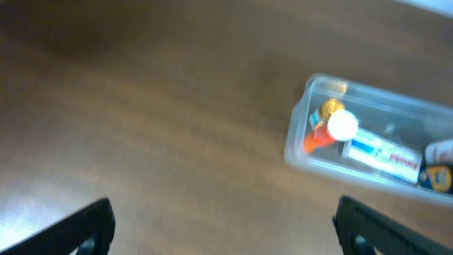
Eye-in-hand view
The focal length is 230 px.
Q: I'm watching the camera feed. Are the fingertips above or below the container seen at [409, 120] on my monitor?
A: Below.
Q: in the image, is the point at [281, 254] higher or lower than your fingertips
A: Lower.
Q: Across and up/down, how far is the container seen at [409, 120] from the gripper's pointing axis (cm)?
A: 30.5 centimeters right and 8.4 centimeters down.
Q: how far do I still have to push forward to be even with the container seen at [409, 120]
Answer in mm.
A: 276 millimeters.
